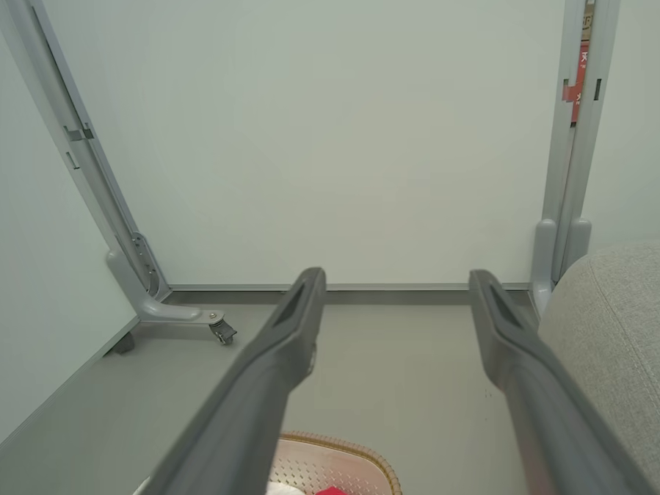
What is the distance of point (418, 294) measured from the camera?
0.915 meters

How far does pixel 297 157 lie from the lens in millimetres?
763

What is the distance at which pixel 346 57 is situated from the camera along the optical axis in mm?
646

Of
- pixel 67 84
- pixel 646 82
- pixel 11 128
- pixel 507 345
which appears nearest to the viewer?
pixel 507 345

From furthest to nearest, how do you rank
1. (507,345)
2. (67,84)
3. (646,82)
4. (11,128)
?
1. (67,84)
2. (11,128)
3. (646,82)
4. (507,345)

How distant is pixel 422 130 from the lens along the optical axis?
0.668 meters

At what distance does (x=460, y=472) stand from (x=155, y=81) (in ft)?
2.944

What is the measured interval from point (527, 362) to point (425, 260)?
2.448 ft

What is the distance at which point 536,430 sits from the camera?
0.060m

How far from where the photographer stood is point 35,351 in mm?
705

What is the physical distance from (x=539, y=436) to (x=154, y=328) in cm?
108.8

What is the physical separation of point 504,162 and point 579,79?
0.183 metres

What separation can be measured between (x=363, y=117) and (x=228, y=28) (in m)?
0.286

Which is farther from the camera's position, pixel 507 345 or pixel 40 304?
pixel 40 304

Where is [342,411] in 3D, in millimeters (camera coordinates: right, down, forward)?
(24, 303, 663)

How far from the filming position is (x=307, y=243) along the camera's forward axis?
858 millimetres

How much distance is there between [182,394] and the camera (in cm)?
78.6

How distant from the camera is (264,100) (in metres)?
0.724

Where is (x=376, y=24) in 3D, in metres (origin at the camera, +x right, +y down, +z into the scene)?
(0.080, -0.381, 0.607)

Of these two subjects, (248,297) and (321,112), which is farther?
(248,297)

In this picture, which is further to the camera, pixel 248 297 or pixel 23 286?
pixel 248 297

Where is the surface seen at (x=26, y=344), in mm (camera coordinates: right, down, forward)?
(-531, 170, 693)

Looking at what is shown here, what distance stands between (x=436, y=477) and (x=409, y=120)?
607 mm
